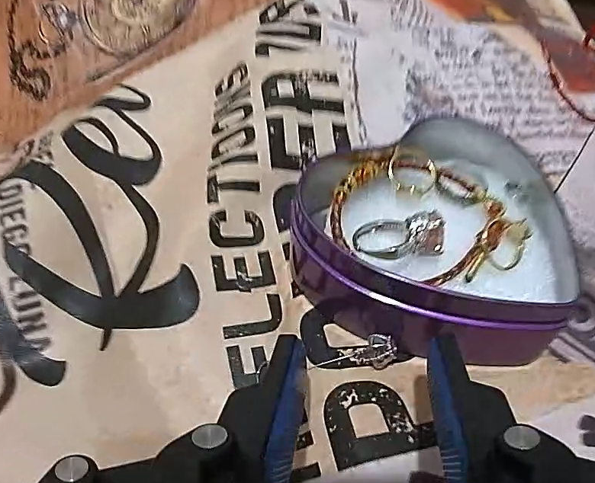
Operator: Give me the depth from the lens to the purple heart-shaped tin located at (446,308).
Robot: 5.2 in
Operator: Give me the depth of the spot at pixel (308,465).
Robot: 5.1 in
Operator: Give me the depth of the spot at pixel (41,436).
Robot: 5.5 in
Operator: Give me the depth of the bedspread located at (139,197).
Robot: 8.5 in
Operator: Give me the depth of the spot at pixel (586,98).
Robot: 10.0 in
